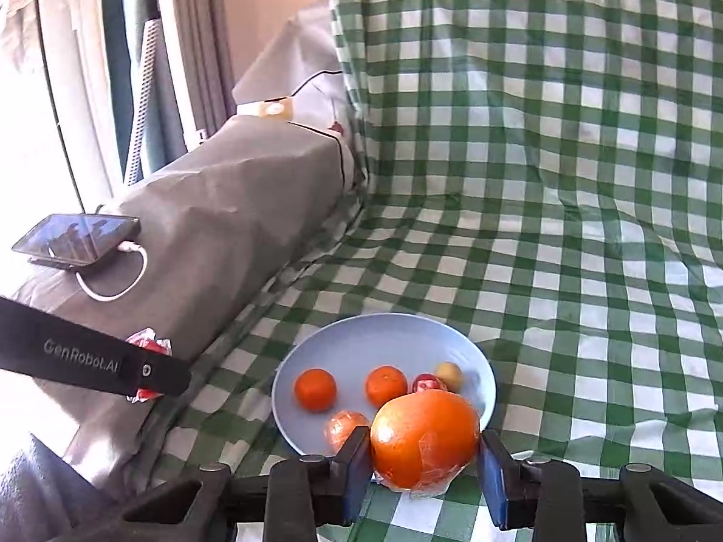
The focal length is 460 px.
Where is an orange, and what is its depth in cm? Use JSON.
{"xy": [425, 434], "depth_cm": 12.4}
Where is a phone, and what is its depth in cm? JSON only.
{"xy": [71, 242], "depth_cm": 31.6}
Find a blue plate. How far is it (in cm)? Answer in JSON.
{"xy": [347, 349], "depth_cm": 44.0}
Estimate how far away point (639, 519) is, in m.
0.07
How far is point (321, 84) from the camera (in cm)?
67.0
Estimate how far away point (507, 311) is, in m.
0.50
